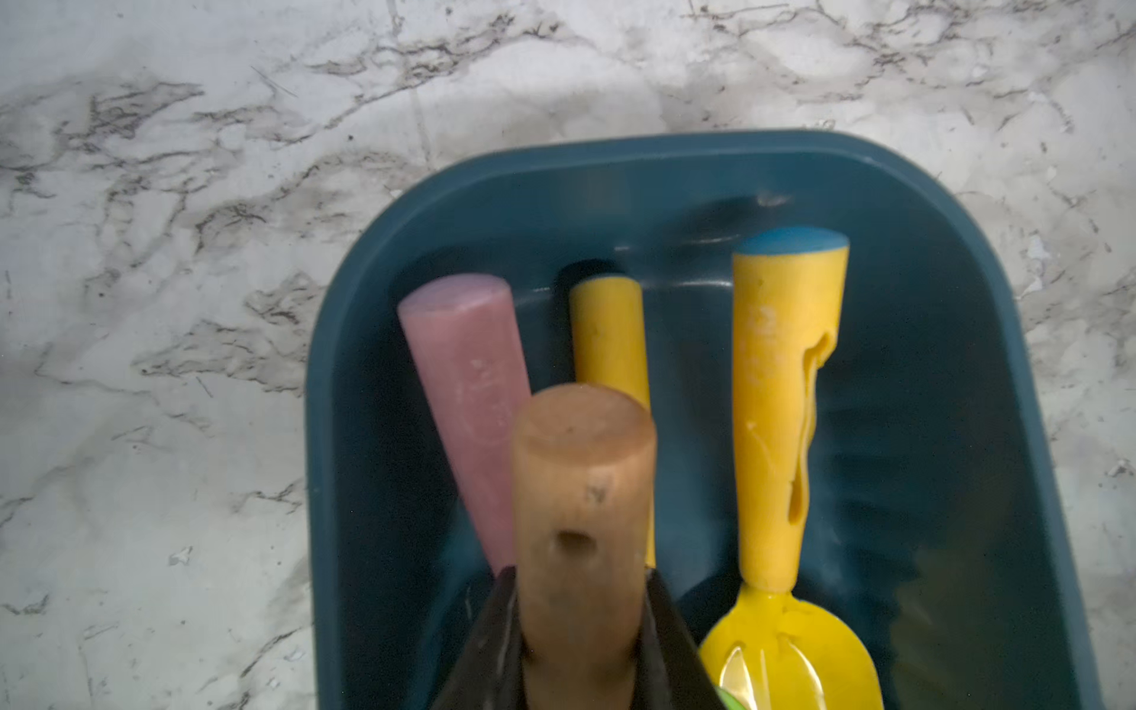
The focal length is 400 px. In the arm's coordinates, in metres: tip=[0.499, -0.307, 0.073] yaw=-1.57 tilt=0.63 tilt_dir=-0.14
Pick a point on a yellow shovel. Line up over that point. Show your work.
Yellow shovel: pixel (783, 654)
Where the gripper would land: (559, 531)
Error right in the picture ≈ 0.072 m
Error up in the picture ≈ -0.035 m
Picture right, in the arm's axes = (cos(yaw), sin(yaw)) = (cos(-1.57), sin(-1.57)) = (0.001, -1.000)
Picture up, in the arm's axes = (-sin(yaw), cos(yaw)) = (1.000, 0.001)
Move = error right × picture right + error up × picture up = 0.072 × (0.001, -1.000) + (-0.035) × (1.000, 0.001) = (-0.035, -0.072) m
Goal = tip + move = (0.499, -0.307) + (-0.035, -0.072) = (0.464, -0.379) m
Length of the move = √((-0.035)² + (-0.072)²) = 0.080 m
Already lined up (within 0.02 m)? 0.080 ≥ 0.02, so no
